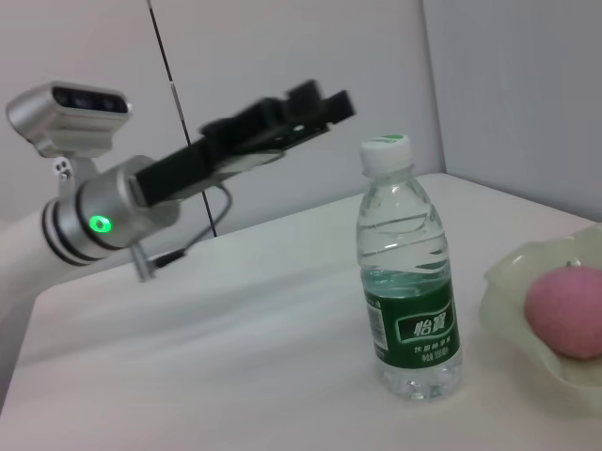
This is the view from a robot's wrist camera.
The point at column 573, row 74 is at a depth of 22.8 inches.
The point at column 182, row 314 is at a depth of 23.3 inches.
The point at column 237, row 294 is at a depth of 24.0 inches.
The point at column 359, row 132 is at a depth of 32.6 inches.
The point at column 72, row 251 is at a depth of 15.9 inches.
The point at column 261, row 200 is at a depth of 32.2 inches.
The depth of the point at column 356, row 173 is 33.3 inches.
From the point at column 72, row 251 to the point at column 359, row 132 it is 20.1 inches.
